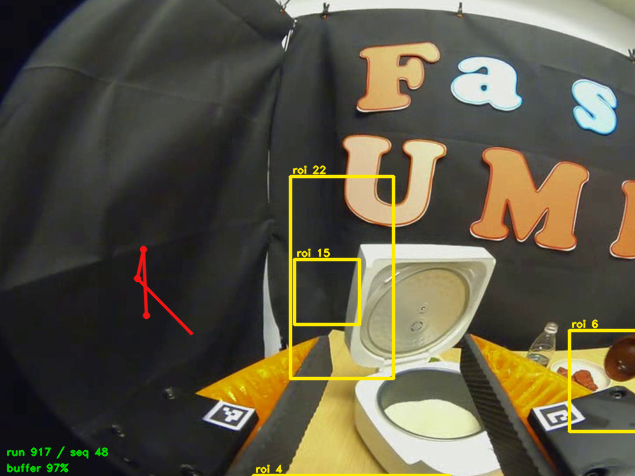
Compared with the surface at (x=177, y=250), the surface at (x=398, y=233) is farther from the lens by 173mm.
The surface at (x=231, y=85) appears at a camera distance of 721mm.
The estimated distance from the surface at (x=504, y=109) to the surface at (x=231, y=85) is 849mm.
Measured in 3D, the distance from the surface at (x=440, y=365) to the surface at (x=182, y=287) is 643mm.
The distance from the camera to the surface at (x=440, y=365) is 422mm.
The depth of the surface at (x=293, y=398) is 98mm.
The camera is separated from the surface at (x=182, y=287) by 687mm.
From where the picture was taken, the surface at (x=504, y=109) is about 637mm away.
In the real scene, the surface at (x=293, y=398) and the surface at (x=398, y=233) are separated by 795mm, point to point.
